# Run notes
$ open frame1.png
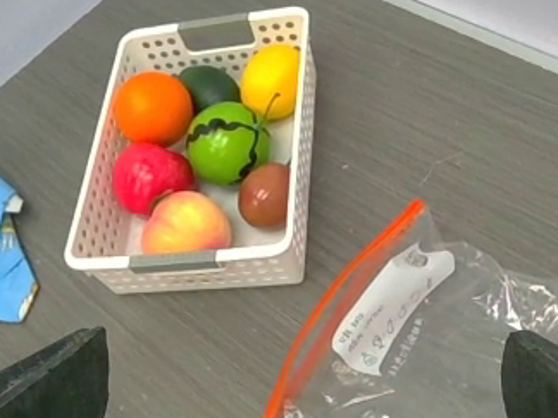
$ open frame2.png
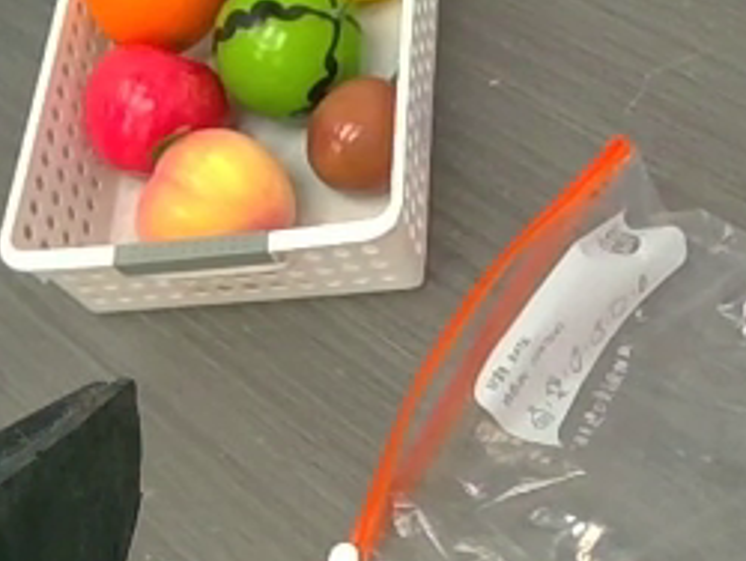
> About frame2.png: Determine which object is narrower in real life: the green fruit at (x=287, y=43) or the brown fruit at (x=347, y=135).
brown fruit
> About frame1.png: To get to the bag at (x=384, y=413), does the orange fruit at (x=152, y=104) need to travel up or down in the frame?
down
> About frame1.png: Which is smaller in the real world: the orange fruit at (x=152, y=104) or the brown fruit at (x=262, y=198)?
brown fruit
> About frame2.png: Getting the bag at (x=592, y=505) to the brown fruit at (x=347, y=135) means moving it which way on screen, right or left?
left
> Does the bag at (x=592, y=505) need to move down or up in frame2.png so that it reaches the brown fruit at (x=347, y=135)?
up
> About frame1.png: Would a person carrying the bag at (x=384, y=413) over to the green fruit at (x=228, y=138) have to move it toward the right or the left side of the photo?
left
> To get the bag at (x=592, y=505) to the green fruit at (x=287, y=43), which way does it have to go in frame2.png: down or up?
up
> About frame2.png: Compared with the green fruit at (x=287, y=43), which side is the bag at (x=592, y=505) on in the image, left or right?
right
